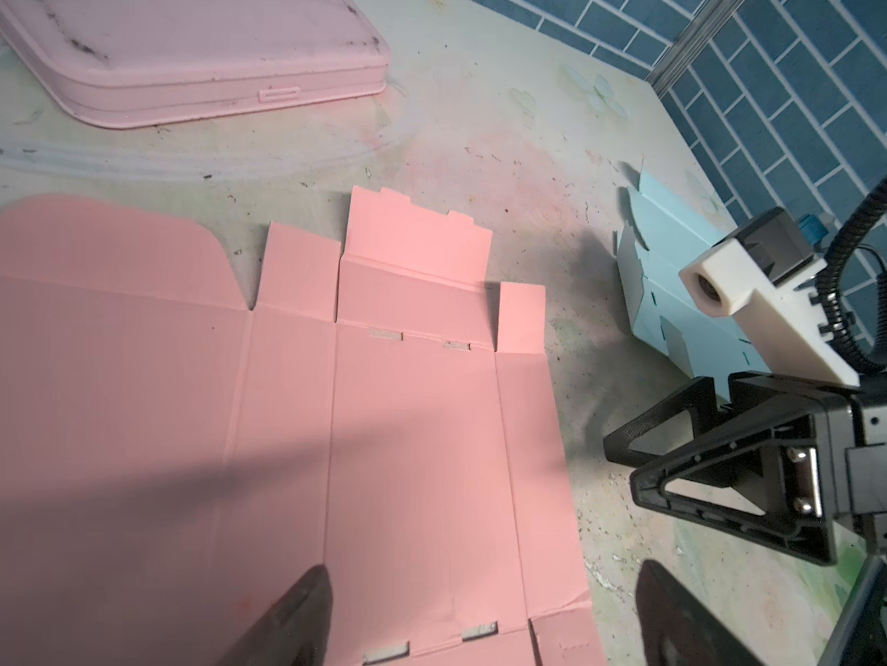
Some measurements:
Distance from the fingertips to the pink pencil case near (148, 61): 26 centimeters.
The distance from the fingertips to the pink sheet near (159, 409) is 15 centimeters.
